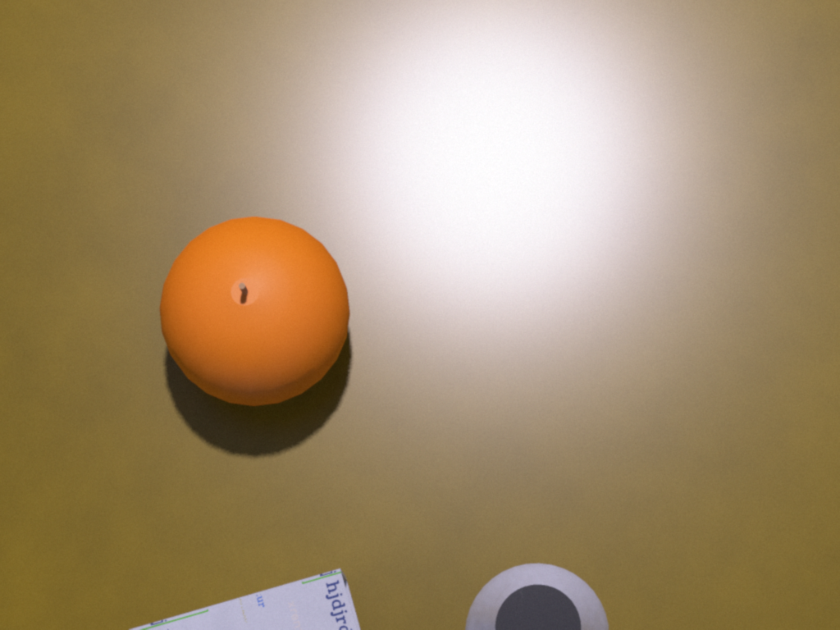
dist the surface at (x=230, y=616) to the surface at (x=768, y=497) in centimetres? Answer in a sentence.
The distance is about 22.2cm.

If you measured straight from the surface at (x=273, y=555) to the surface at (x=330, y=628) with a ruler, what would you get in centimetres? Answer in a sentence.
My estimate is 5.1cm.

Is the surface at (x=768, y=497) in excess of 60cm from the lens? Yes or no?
Yes.

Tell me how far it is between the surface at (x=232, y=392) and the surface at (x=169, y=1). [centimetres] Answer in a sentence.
That's roughly 18.9cm.

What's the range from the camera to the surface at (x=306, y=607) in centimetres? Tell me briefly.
Looks like 89.0cm.

